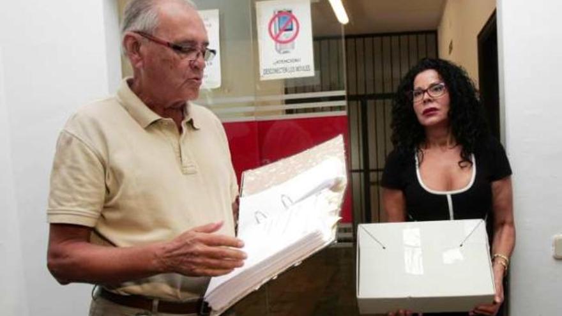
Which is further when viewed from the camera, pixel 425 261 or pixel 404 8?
pixel 404 8

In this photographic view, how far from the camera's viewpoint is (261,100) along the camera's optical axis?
106 inches

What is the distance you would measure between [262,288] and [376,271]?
151 centimetres

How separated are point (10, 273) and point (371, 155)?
570 cm

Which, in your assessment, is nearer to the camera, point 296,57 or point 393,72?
point 296,57

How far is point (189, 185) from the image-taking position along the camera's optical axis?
1.28 m

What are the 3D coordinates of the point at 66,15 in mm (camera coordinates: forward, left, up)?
(2324, 910, 603)

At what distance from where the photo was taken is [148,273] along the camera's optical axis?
111cm

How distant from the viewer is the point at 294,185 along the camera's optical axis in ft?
4.29

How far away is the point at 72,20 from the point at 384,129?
18.5 feet

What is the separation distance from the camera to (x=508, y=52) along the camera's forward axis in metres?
2.10

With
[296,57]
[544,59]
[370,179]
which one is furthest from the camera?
[370,179]

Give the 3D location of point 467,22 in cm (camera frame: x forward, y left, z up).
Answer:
(430, -146, 107)

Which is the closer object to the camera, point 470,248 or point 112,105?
point 112,105

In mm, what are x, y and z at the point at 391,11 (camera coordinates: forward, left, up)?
(6324, -1269, 1684)

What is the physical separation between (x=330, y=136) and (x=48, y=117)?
1.27 m

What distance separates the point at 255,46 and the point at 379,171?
16.3 ft

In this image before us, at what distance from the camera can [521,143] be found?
211cm

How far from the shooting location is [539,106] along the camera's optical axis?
2.09 metres

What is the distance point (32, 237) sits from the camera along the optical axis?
2.37m

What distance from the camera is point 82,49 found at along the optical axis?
7.67 ft

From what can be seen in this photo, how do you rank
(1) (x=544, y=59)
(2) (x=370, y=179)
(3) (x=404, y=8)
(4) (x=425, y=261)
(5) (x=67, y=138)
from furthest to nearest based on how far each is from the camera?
(2) (x=370, y=179), (3) (x=404, y=8), (1) (x=544, y=59), (4) (x=425, y=261), (5) (x=67, y=138)

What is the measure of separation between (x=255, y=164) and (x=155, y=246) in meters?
1.63
